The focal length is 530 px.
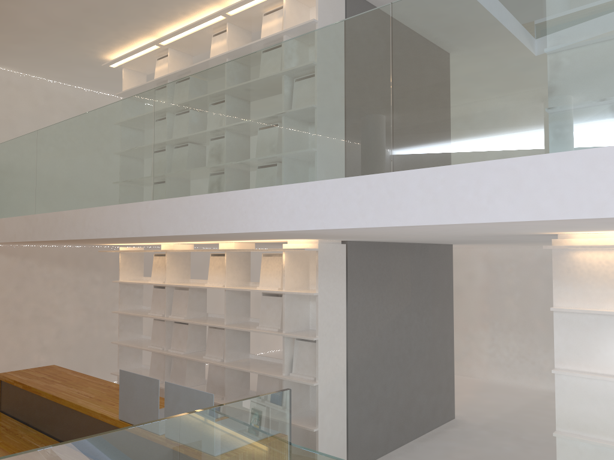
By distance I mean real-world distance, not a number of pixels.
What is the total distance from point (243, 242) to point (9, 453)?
237 centimetres

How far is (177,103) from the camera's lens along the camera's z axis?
3332 mm

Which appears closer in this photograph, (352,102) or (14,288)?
(352,102)

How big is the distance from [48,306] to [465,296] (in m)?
5.51

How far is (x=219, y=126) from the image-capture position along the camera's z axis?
3055mm

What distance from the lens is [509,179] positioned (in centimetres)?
185

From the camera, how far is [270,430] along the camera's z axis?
255cm

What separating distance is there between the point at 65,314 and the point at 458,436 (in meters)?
4.84

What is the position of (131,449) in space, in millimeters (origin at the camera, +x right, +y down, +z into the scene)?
(-678, 849, 2054)

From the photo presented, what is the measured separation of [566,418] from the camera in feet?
9.22

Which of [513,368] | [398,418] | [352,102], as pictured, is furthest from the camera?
[513,368]

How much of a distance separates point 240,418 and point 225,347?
7.44 feet

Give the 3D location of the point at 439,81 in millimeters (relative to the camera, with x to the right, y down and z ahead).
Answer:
(537, -603, 2159)

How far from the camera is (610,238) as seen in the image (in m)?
2.71

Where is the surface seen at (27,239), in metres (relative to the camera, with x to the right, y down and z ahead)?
(-2.35, 0.08, 4.48)

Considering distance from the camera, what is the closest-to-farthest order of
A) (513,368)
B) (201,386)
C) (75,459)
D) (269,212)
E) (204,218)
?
(75,459) < (269,212) < (204,218) < (201,386) < (513,368)

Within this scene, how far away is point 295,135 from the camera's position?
2.66m

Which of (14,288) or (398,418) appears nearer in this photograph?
(398,418)

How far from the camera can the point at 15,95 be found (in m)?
6.31

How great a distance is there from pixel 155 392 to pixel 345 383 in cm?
153

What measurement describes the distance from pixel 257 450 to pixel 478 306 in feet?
18.3

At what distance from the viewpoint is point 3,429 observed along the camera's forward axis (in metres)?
4.37

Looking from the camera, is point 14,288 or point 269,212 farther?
point 14,288
